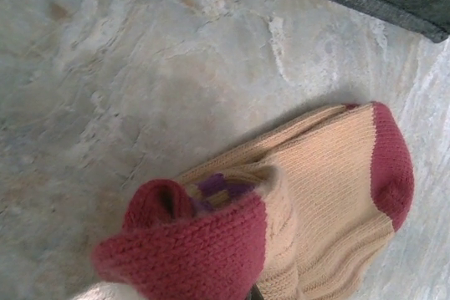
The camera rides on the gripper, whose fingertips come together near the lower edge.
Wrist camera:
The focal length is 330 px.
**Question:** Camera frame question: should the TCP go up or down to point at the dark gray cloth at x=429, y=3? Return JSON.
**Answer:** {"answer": "up"}

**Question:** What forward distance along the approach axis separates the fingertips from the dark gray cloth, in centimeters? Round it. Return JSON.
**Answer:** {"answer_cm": 10}

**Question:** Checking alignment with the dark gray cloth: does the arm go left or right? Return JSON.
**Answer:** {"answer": "right"}

